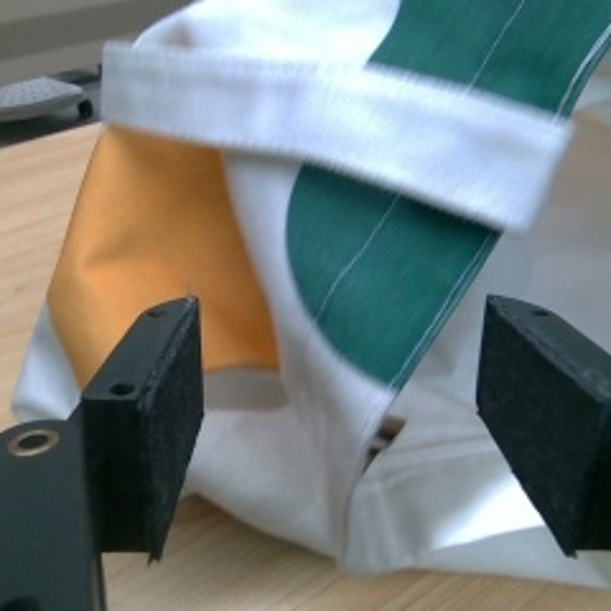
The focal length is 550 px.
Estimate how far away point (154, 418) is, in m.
0.073
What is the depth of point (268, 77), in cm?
13.2
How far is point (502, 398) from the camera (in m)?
0.095
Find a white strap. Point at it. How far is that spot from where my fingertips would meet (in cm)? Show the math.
Where the fingertips would meet: at (333, 342), depth ~ 11.4 cm
White strap: at (436, 141), depth ~ 11.8 cm
Forward = object depth - fingertip depth = 11.8 - 11.4 = 0.4 cm
Right of the fingertips ~ 2.3 cm
Down from the fingertips ~ -4.3 cm
Distance = sqrt(forward**2 + right**2 + down**2) = sqrt(0.4**2 + 2.3**2 + (-4.3)**2) = 4.9 cm
